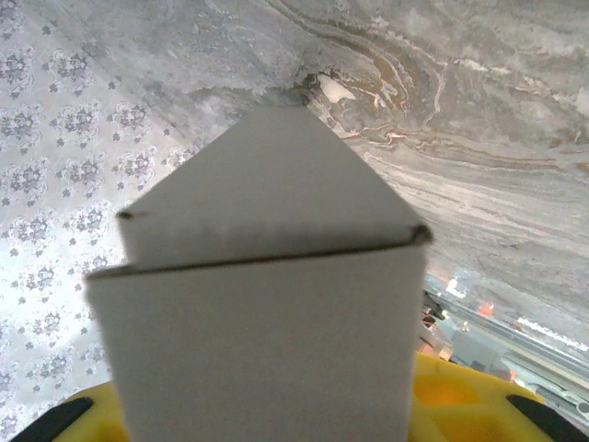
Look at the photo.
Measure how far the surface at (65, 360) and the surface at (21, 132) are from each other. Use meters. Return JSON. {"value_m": 0.416}
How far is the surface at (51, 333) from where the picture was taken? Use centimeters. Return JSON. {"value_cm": 65.0}
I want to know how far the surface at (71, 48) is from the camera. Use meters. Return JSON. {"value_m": 0.587}
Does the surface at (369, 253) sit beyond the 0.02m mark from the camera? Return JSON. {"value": true}
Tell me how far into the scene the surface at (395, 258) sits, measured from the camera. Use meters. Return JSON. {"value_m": 0.047}
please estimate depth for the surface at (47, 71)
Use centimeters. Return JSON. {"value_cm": 57.9}
